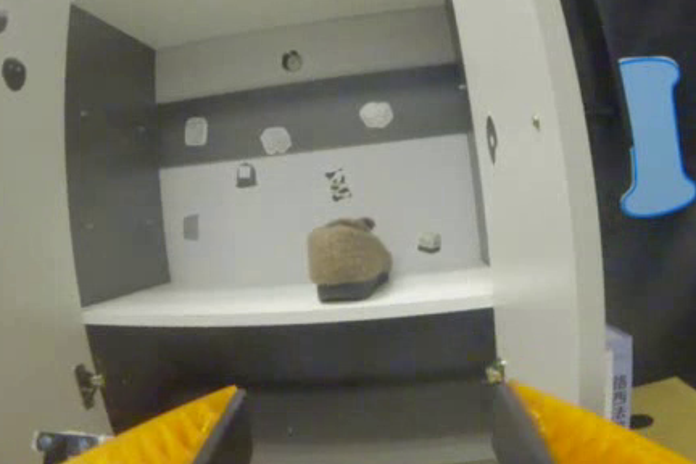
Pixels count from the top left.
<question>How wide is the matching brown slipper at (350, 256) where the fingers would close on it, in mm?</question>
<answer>91</answer>
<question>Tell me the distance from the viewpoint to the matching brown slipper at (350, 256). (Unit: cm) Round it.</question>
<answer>51</answer>
